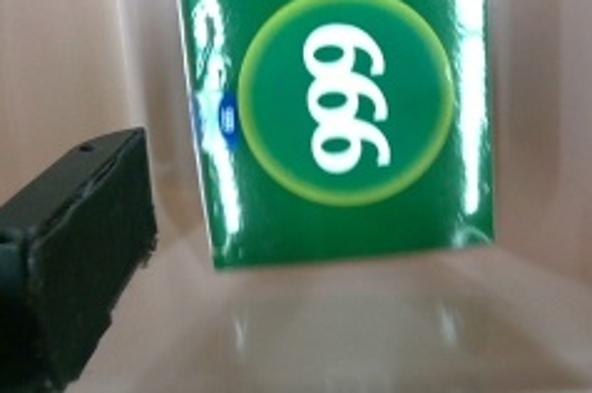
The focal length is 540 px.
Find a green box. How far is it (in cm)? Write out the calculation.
Location: (337, 36)
Opposite edges: (191, 102), (489, 78)
Span in the image = sqrt((489 - 191)^2 + (102 - 78)^2) = 299 px
True span: about 7.9 cm
Depth = focal length * true span / span in the image = 540 * 7.9 / 299 = 14.3 cm
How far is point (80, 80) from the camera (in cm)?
20.5
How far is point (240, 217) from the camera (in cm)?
14.8
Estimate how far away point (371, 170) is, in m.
0.146
